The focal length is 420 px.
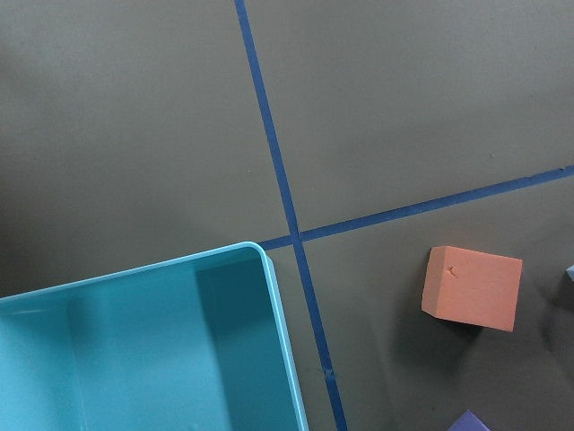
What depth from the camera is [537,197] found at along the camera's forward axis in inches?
15.93

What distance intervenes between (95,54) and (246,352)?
14.16 inches

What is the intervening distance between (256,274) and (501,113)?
11.53 inches

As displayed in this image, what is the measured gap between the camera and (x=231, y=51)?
44.5 centimetres

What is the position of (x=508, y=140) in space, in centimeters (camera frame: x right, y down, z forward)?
(21.9, -7.7, 41.2)

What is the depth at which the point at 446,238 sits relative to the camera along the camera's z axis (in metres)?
0.41

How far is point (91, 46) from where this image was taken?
1.510 feet

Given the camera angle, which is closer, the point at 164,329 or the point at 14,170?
the point at 164,329

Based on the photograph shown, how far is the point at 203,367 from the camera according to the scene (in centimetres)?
41.7

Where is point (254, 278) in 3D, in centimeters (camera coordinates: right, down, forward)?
(-3.3, 6.1, 42.0)

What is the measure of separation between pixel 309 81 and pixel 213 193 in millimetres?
154

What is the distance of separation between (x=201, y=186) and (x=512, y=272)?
0.987ft

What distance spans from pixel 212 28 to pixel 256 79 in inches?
3.02

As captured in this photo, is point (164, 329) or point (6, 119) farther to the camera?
point (6, 119)

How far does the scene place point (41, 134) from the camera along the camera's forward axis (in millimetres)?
456

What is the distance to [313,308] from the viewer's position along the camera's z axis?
0.41m

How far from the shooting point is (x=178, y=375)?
1.372ft

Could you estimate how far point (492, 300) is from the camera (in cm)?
34.4

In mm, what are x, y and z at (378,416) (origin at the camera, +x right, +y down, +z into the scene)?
(88, 190, 401)

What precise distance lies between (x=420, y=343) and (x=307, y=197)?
7.06 inches

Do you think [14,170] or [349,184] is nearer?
[349,184]
